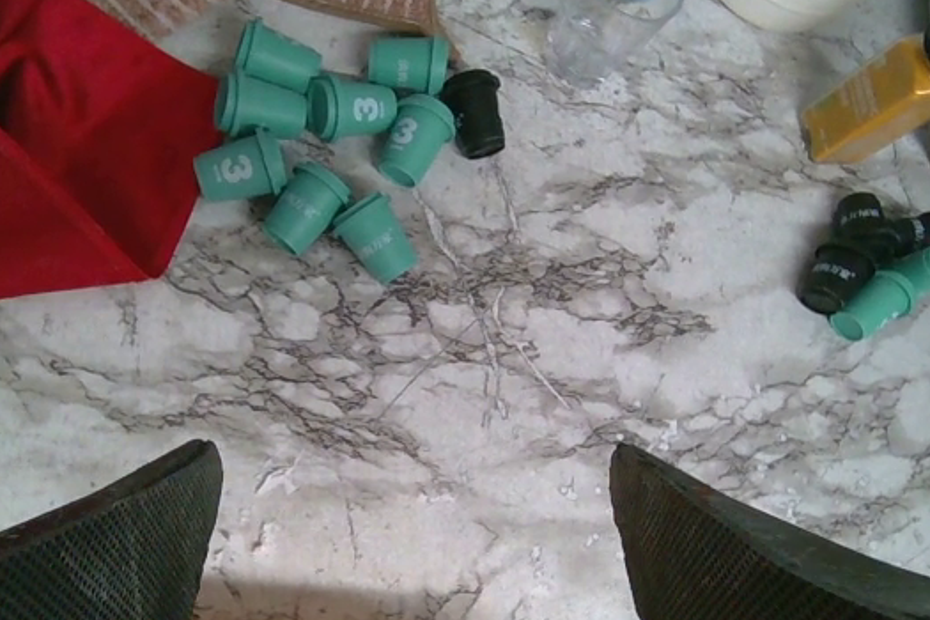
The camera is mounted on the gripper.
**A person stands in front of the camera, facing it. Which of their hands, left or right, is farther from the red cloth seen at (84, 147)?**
Left

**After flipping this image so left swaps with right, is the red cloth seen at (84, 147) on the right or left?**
Right

